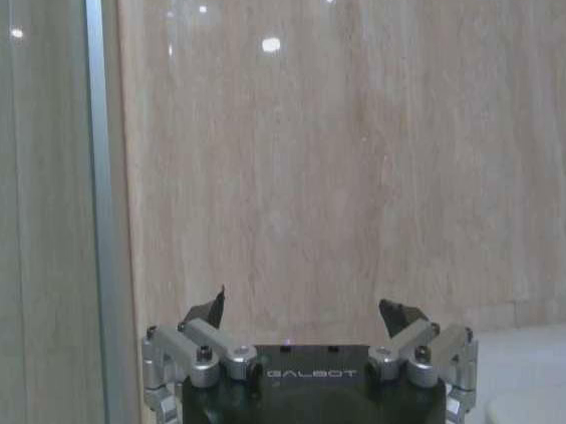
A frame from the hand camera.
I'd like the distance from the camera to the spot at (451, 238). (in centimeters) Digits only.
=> 49.4
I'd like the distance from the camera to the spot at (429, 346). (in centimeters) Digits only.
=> 12.8
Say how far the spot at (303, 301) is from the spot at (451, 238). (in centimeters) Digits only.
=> 23.8
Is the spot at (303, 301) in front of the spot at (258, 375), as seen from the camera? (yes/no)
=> No.
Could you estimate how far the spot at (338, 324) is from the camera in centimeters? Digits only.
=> 47.8
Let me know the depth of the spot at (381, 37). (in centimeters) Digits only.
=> 50.6
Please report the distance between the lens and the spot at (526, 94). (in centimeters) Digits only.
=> 49.5
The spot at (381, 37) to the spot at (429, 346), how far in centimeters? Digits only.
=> 46.1
